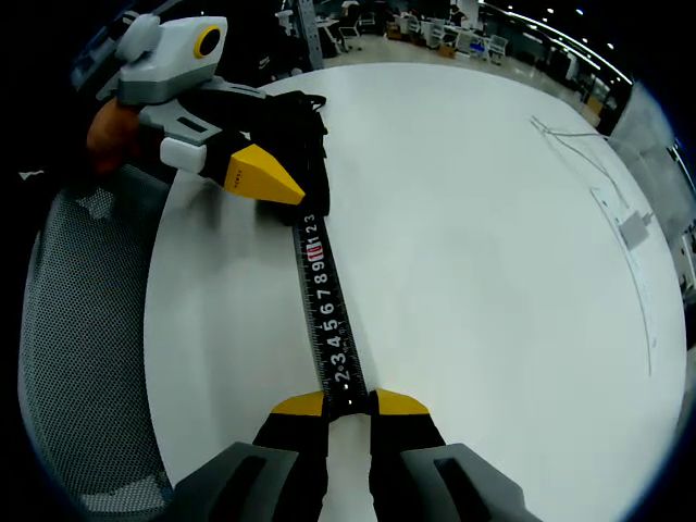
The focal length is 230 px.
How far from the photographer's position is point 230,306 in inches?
5.86

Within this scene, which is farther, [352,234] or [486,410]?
[352,234]

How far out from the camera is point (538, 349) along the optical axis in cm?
11.8

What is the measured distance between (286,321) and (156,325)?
0.429 ft

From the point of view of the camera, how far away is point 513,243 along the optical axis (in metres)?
0.150

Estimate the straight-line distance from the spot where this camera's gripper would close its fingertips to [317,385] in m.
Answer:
0.023

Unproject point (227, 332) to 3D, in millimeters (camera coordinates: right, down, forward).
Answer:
(-84, 37, 142)

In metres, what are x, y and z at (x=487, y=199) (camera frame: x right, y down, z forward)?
(0.121, -0.069, 0.167)

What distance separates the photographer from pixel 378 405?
3.44 inches

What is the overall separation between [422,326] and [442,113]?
0.268 meters

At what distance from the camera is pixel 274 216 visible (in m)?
0.177

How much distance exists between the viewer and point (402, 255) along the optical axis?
0.152 metres

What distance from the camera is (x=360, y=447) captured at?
0.109 metres

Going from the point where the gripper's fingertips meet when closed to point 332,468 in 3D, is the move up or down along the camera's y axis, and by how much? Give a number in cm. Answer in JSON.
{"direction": "down", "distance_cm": 5.3}

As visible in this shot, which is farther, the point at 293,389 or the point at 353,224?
the point at 353,224

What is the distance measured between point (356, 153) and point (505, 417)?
0.246m

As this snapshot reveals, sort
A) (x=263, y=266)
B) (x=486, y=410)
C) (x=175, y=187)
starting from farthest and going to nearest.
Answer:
(x=175, y=187)
(x=263, y=266)
(x=486, y=410)

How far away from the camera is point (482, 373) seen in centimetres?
11.9

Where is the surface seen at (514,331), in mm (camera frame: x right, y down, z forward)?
(114, 36, 126)

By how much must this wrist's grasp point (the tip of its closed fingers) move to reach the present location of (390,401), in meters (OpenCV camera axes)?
(0.014, -0.008, -0.036)

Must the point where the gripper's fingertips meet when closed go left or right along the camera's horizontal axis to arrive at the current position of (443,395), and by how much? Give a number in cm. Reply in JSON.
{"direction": "right", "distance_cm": 5.2}

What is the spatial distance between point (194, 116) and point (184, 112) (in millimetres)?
11

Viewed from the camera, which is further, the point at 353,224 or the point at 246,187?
the point at 353,224

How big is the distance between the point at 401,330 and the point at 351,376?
0.146 ft

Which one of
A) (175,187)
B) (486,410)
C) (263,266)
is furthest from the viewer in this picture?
(175,187)

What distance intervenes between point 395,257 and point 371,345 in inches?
2.36

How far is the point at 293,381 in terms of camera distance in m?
0.128
